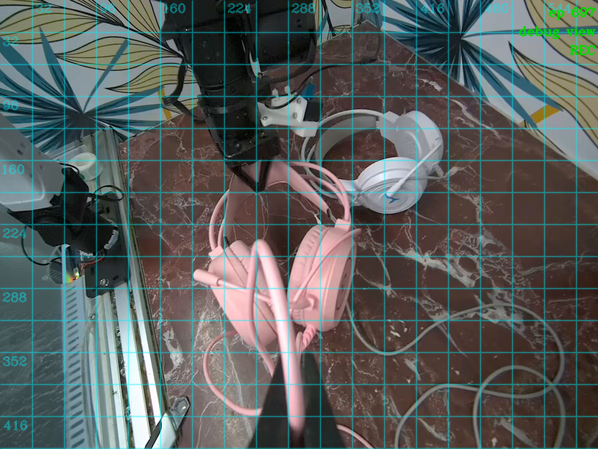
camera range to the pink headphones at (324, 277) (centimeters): 22.9
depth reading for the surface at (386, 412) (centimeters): 31.0
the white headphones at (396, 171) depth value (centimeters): 34.1
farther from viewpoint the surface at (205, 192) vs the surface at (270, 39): surface at (205, 192)
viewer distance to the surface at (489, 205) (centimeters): 40.6
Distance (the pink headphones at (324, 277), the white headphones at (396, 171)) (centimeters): 19.1
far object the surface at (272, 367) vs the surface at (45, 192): surface at (45, 192)
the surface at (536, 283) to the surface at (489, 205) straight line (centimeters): 11.9
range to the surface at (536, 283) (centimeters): 34.9
